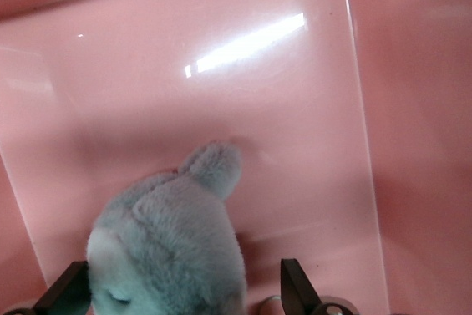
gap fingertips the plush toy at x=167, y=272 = 3.9 centimeters
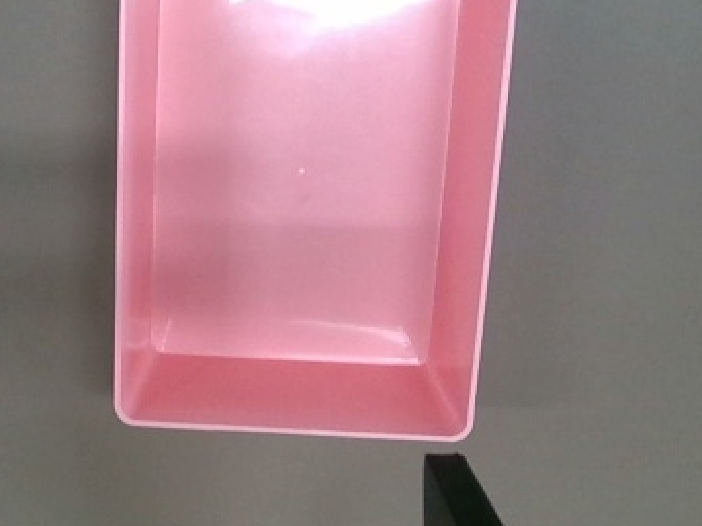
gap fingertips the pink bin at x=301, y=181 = 44.6 centimeters
